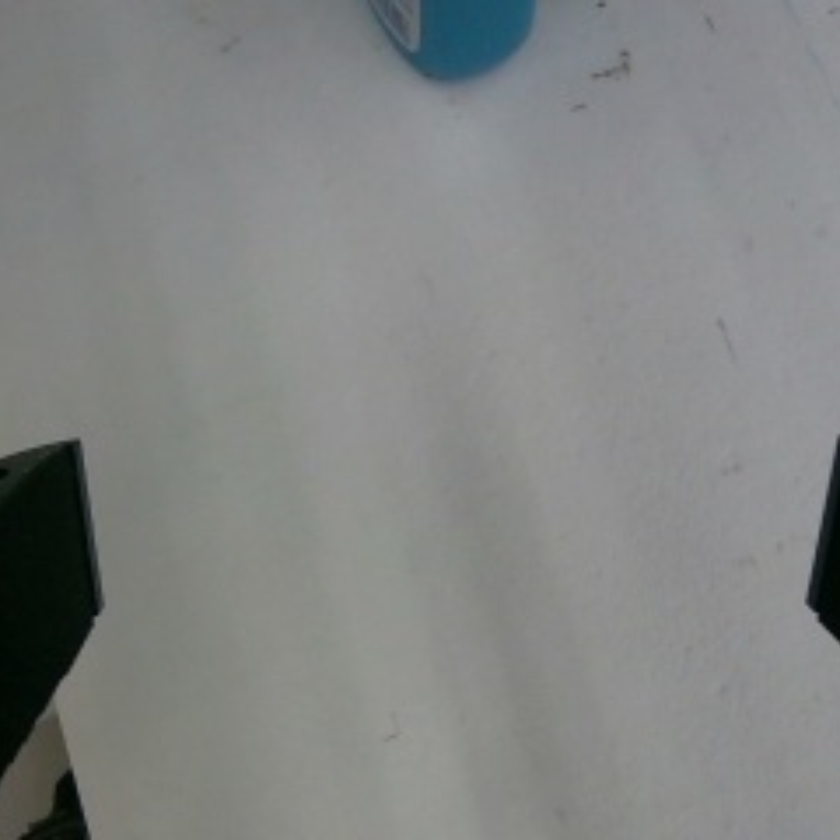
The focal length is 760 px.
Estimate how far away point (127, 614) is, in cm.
24.4
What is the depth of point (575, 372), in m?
0.24
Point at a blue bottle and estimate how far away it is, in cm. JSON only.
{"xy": [456, 36], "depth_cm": 23.5}
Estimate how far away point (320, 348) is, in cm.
24.8
